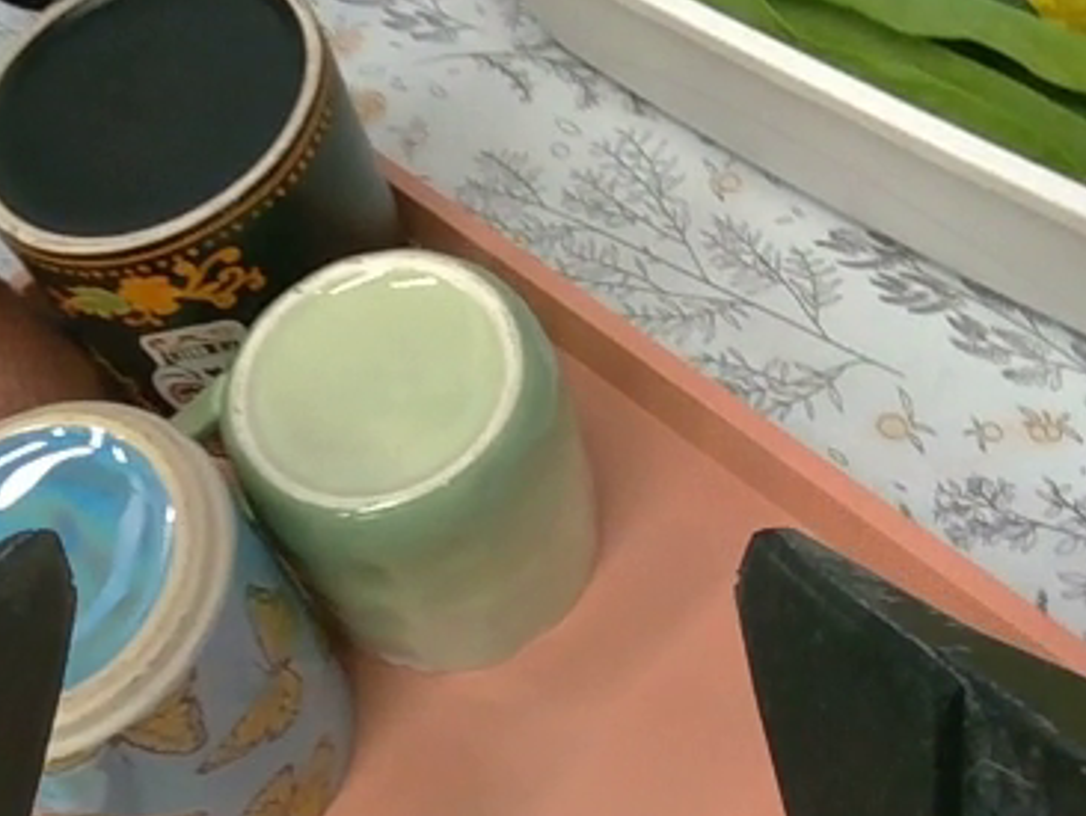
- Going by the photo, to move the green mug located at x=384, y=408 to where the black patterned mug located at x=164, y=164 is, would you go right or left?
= left
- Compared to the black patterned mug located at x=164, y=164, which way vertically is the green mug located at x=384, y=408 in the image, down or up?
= down
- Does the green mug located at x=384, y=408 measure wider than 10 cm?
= Nope
